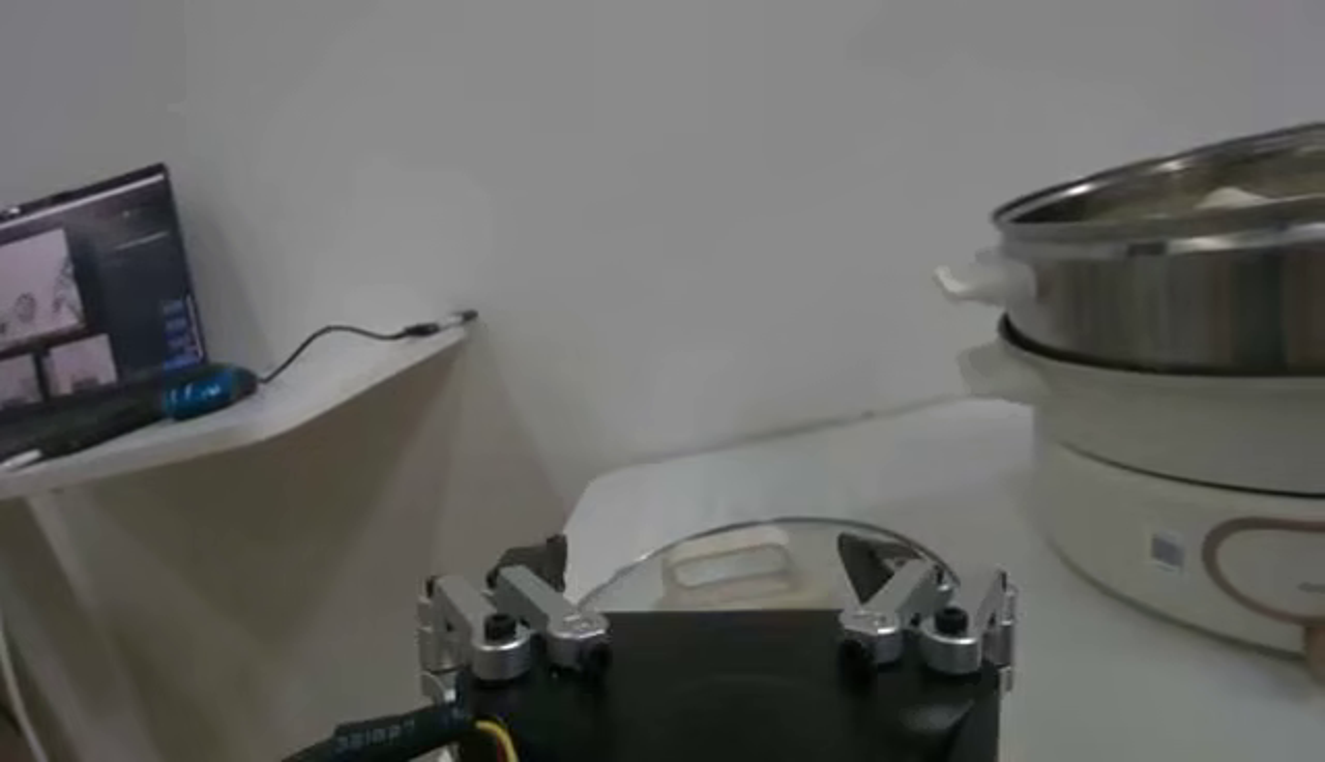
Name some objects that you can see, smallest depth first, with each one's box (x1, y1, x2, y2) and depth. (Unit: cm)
1. stainless steel steamer pot: [936, 124, 1325, 375]; 27.6 cm
2. white electric cooker: [961, 338, 1325, 675]; 31.3 cm
3. glass pot lid: [582, 518, 950, 611]; 42.5 cm
4. white shelf: [0, 327, 466, 499]; 61.0 cm
5. laptop: [0, 166, 207, 460]; 78.7 cm

